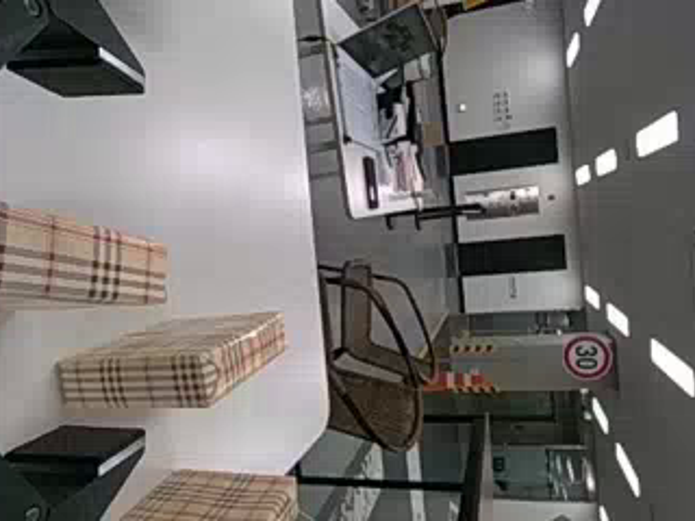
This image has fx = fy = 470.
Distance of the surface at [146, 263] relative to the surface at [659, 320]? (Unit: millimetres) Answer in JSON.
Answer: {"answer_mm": 5933}
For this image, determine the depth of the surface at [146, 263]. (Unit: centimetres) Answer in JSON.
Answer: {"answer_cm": 23.3}
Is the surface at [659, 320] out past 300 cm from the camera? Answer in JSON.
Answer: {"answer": true}
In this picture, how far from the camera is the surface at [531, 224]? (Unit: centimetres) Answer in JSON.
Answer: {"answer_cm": 963.6}
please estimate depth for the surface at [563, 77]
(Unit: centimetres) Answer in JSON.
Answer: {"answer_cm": 894.3}
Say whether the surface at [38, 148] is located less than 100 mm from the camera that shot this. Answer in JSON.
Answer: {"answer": false}
